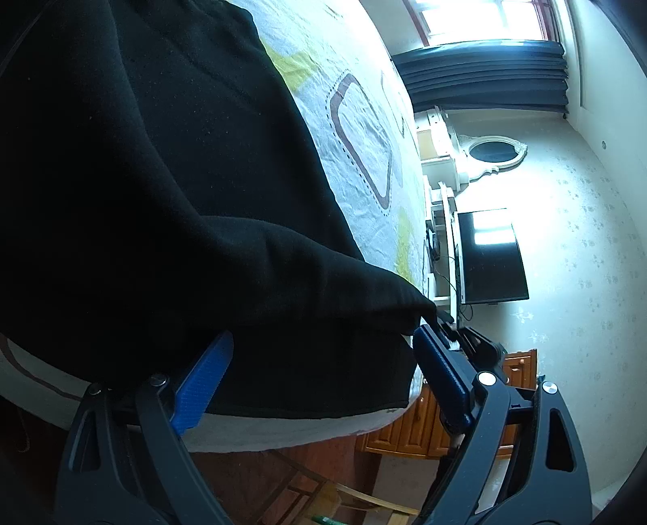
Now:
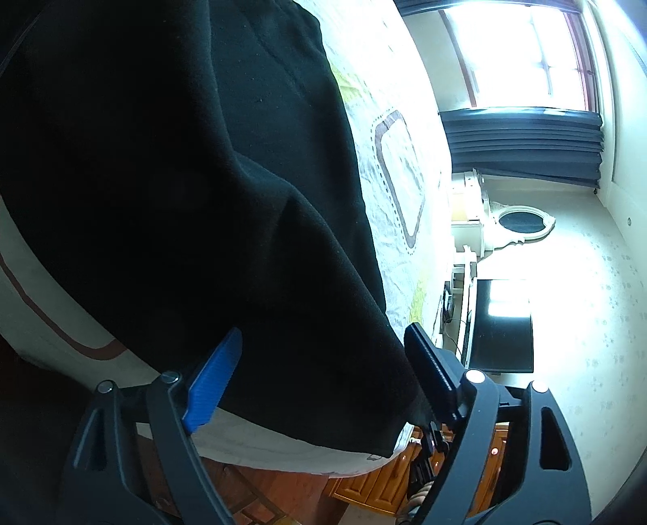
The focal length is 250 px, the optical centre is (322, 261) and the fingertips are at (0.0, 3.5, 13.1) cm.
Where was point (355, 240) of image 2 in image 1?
[331, 234]
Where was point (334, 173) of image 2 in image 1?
[295, 169]
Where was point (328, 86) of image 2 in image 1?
[273, 84]
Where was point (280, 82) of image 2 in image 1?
[223, 102]
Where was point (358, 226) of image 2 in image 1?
[331, 219]
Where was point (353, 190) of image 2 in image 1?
[319, 186]
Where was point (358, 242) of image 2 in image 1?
[335, 235]
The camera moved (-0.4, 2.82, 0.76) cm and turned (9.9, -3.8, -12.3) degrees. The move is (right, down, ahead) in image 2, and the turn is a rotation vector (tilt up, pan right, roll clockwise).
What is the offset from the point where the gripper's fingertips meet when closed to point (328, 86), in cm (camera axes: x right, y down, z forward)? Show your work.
Match in image 1: (273, 84)
Lens distortion: large, but it has little effect on this depth
With the camera's turn undone = (273, 84) rotated by (-9.9, 3.8, 12.3) degrees = (324, 139)
Disparity in y = 139 - 86 = 53 px
Pixels from centre = 139 - 261 = -122 px
Depth = (focal length × move down - pixels from centre × move ahead) / disparity = (250 × 2.82 - (-122) × 0.76) / 53 = (705 - (-92.72)) / 53 = 797.72 / 53 = 15.1 cm
Right of the camera ≈ 0.4 cm
Down from the camera ≈ -12.9 cm
Offset = (right, down, depth) - fingertips = (0.4, -12.9, 15.1) - (0.0, 3.5, 13.1) = (0.4, -16.4, 2.0) cm
If I closed now, would that point be between the fingertips? no
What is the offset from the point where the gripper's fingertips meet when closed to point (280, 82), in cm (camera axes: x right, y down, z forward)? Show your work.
Match in image 1: (223, 102)
Lens distortion: large, but it has little effect on this depth
With the camera's turn undone = (223, 102) rotated by (-9.9, 3.8, 12.3) degrees = (277, 146)
Disparity in y = 146 - 82 = 64 px
Pixels from centre = 146 - 261 = -115 px
Depth = (focal length × move down - pixels from centre × move ahead) / disparity = (250 × 2.82 - (-115) × 0.76) / 64 = (705 - (-87.4)) / 64 = 792.4 / 64 = 12.4 cm
Right of the camera ≈ -2.6 cm
Down from the camera ≈ -11.1 cm
Offset = (right, down, depth) - fingertips = (-2.6, -11.1, 12.4) - (0.0, 3.5, 13.1) = (-2.6, -14.6, -0.7) cm
If I closed now, would that point be between the fingertips? no
